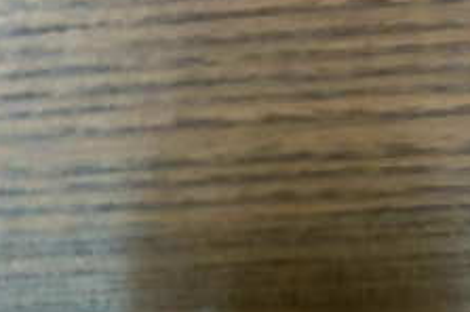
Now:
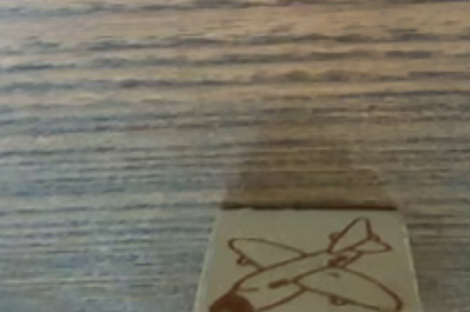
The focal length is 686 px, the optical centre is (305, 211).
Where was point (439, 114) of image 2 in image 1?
[442, 229]
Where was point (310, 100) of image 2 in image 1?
[302, 218]
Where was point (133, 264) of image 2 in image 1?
out of view
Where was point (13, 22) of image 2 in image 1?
out of view
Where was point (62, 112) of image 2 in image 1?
[37, 237]
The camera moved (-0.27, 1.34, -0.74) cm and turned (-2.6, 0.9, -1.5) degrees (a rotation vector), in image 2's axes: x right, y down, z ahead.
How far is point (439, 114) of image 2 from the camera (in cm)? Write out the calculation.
Match in image 1: (442, 229)
Lens distortion: small
With the camera's turn undone = (442, 229) rotated by (2.6, -0.9, 1.5) degrees = (431, 201)
Parallax in y = 201 - 114 = 87 px
Pixels from centre = 201 - 211 = -10 px
Depth = (focal length · move down - pixels from centre · move ahead) / parallax = (686 · 1.34 - (-10) · (-0.74)) / 87 = (919.24 - 7.4) / 87 = 911.84 / 87 = 10.5 cm
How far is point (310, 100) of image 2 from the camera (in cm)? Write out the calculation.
Match in image 1: (302, 218)
Lens distortion: small
With the camera's turn undone = (302, 218) rotated by (2.6, -0.9, 1.5) degrees = (291, 187)
Parallax in y = 187 - 100 = 87 px
Pixels from centre = 187 - 211 = -24 px
Depth = (focal length · move down - pixels from centre · move ahead) / parallax = (686 · 1.34 - (-24) · (-0.74)) / 87 = (919.24 - 17.76) / 87 = 901.48 / 87 = 10.4 cm
